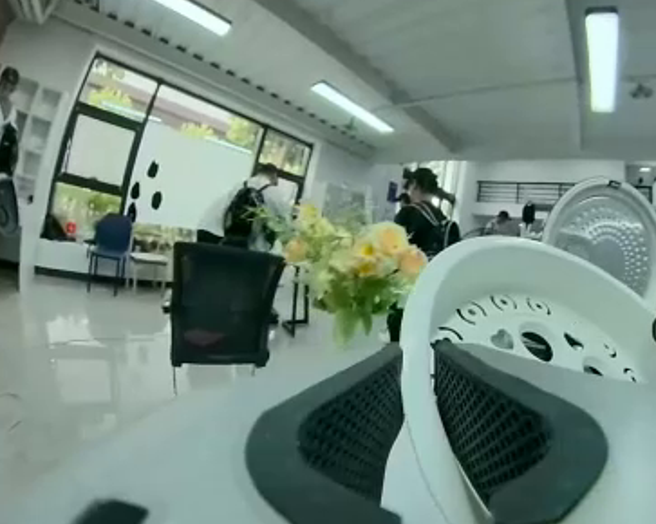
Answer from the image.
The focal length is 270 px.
estimated depth of point (557, 116): 2.01 m.
measured depth of point (232, 76): 3.25 m.
more distant: point (187, 131) or point (393, 241): Point (187, 131).
d(point (232, 76), point (557, 116)): 4.18 m.
